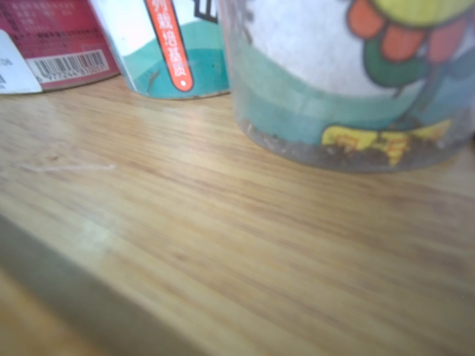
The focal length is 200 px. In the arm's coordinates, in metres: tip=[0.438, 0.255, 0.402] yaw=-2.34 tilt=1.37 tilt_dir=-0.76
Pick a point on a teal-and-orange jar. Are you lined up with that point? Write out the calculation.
Teal-and-orange jar: pixel (171, 61)
Where the gripper would land if lowered straight down: (269, 287)
Offset right in the picture ≈ -0.037 m
Offset up in the picture ≈ 0.049 m
Picture right, in the arm's axes = (cos(yaw), sin(yaw)) = (cos(-2.34), sin(-2.34)) = (-0.696, -0.718)
Picture up, in the arm's axes = (-sin(yaw), cos(yaw)) = (0.718, -0.696)
Move = offset right · picture right + offset up · picture up = -0.037 · (-0.696, -0.718) + 0.049 · (0.718, -0.696) = (0.061, -0.008) m
New position = tip + move = (0.438, 0.255) + (0.061, -0.008) = (0.499, 0.247) m
Length of the move = √(0.061² + (-0.008)²) = 0.062 m
Lined up (within 0.02 m)? 0.062 ≥ 0.02, so no
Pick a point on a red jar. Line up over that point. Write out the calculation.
Red jar: pixel (63, 37)
Where the gripper would land if lowered straight down: (269, 287)
Offset right in the picture ≈ -0.100 m
Offset up in the picture ≈ 0.074 m
Picture right, in the arm's axes = (cos(yaw), sin(yaw)) = (cos(-2.34), sin(-2.34)) = (-0.696, -0.718)
Picture up, in the arm's axes = (-sin(yaw), cos(yaw)) = (0.718, -0.696)
Move = offset right · picture right + offset up · picture up = -0.100 · (-0.696, -0.718) + 0.074 · (0.718, -0.696) = (0.123, 0.020) m
New position = tip + move = (0.438, 0.255) + (0.123, 0.020) = (0.561, 0.275) m
Length of the move = √(0.123² + 0.020²) = 0.125 m
Lined up already (within 0.02 m)? 0.125 ≥ 0.02, so no
